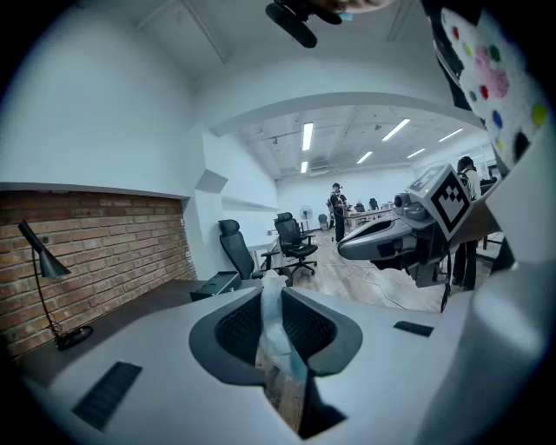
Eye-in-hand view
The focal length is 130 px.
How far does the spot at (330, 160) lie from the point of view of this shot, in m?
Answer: approximately 5.068 metres
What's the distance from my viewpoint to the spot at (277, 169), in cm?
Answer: approximately 519.6 centimetres
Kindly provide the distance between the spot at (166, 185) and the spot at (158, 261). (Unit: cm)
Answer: approximately 58.7 centimetres
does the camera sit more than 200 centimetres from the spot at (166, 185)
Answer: no
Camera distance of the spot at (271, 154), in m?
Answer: approximately 4.080 metres
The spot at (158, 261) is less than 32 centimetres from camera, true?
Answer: no
